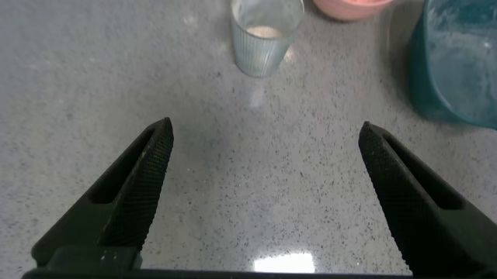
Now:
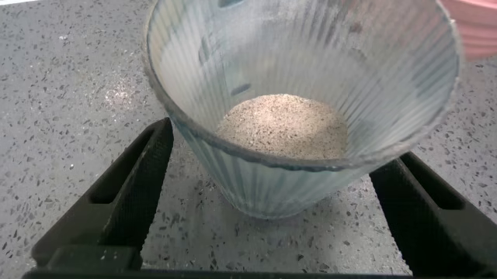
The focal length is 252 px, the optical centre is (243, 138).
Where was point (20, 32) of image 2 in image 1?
out of view
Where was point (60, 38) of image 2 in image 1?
out of view
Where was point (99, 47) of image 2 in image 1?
out of view
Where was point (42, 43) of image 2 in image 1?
out of view
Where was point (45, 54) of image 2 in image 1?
out of view
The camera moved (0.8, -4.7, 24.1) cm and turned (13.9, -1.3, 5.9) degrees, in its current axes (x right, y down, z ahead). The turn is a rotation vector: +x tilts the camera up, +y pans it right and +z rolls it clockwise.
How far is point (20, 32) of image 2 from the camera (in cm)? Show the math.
In image 1: out of view, so can't triangulate
Estimated depth ≈ 22.5 cm
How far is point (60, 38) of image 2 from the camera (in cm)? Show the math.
In image 1: out of view, so can't triangulate
Estimated depth ≈ 22.1 cm
